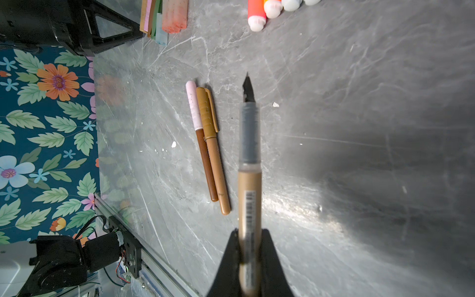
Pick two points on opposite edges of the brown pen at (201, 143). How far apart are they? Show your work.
Real span ≈ 13.8 cm
Opposite edges: (189, 81), (213, 201)
Span in the image = sqrt((213 - 189)^2 + (201 - 81)^2) = 122 px
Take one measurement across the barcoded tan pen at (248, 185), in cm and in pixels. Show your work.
Real span ≈ 1.0 cm
Opposite edges: (238, 185), (261, 185)
Span in the image = 261 - 238 = 23 px
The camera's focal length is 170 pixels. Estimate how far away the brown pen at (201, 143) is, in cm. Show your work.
Depth = focal length * real span / span in the image = 170 * 13.8 / 122 = 19.2 cm
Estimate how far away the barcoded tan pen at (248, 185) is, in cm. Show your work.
Depth = focal length * real span / span in the image = 170 * 1.0 / 23 = 7.4 cm
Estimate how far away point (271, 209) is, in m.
0.153
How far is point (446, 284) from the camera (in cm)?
8.9
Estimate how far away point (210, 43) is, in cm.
19.2
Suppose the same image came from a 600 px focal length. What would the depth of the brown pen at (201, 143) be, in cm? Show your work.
Depth = focal length * real span / span in the image = 600 * 13.8 / 122 = 67.9 cm
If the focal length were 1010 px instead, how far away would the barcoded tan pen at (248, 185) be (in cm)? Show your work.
Depth = focal length * real span / span in the image = 1010 * 1.0 / 23 = 43.9 cm
